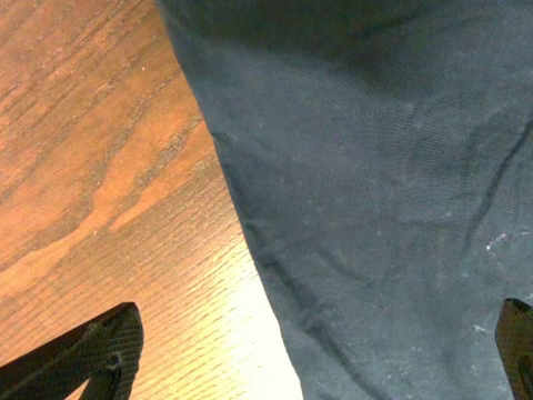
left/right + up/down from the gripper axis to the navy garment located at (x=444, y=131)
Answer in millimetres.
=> 60 mm right, 30 mm up
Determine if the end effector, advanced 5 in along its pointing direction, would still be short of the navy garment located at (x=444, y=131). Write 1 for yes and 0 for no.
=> 0
